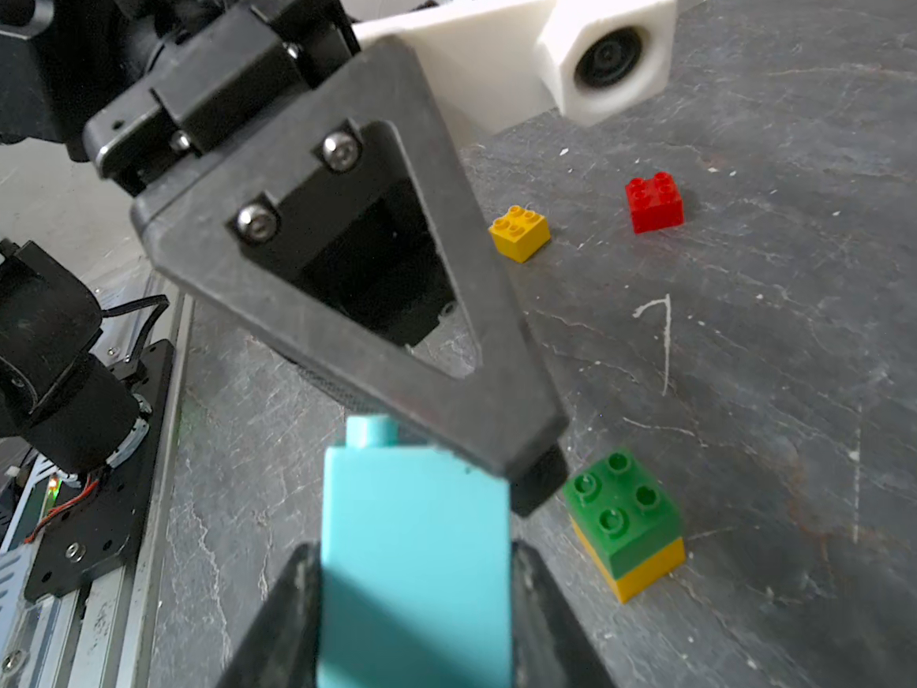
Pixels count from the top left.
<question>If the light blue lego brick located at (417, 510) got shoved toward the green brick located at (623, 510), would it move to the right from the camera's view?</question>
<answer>yes</answer>
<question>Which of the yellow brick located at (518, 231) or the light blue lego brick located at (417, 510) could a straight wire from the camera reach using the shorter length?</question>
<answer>the light blue lego brick</answer>
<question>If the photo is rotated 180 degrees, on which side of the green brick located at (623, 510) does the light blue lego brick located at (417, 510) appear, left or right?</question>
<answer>right</answer>
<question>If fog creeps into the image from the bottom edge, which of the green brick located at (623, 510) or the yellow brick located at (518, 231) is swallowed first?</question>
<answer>the green brick</answer>
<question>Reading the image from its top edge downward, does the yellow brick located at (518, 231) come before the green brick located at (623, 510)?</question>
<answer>yes</answer>
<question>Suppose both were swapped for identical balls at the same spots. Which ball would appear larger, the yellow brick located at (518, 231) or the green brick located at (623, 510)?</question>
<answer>the green brick</answer>
